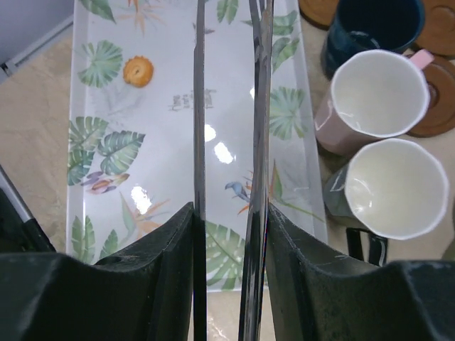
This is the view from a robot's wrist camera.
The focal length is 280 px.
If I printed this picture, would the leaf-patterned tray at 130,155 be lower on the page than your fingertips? No.
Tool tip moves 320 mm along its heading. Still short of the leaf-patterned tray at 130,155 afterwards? No.
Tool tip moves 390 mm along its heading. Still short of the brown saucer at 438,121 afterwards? No.
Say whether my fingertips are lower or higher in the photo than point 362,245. The fingertips are higher in the photo.
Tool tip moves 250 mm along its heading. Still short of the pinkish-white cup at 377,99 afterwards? No.
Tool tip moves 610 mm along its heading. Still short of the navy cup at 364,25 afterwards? No.
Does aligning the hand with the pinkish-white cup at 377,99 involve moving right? Yes.
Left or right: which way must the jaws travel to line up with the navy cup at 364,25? Pretty sure it's right.
